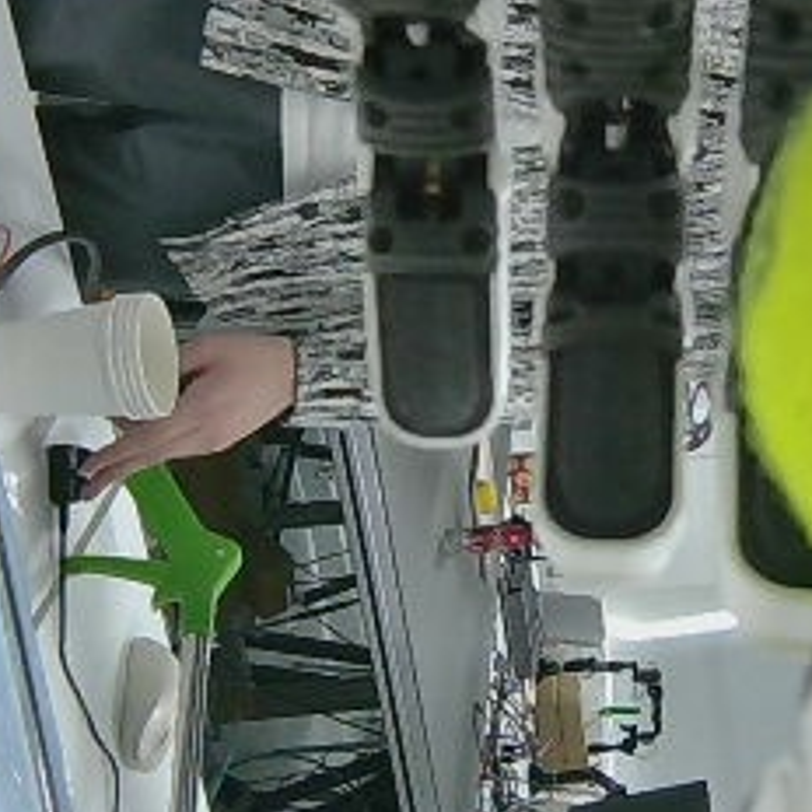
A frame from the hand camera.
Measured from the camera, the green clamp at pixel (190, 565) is 46.4 inches away.
